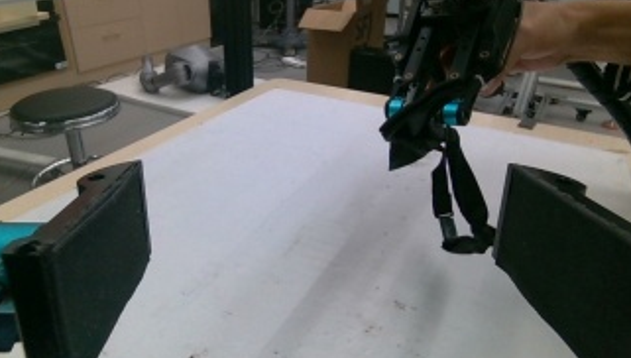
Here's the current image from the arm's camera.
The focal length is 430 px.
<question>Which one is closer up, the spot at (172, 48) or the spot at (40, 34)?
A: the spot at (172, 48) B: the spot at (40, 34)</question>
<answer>B: the spot at (40, 34)</answer>
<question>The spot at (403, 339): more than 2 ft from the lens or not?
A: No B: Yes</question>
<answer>A: No</answer>
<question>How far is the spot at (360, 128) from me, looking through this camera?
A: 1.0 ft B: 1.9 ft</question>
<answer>B: 1.9 ft</answer>
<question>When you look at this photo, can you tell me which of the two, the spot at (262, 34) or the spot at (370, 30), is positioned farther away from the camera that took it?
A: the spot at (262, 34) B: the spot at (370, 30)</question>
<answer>A: the spot at (262, 34)</answer>
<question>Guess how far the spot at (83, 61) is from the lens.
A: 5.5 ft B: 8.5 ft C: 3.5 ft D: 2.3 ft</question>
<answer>B: 8.5 ft</answer>
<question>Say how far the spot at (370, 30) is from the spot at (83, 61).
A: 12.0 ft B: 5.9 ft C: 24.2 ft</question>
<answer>B: 5.9 ft</answer>
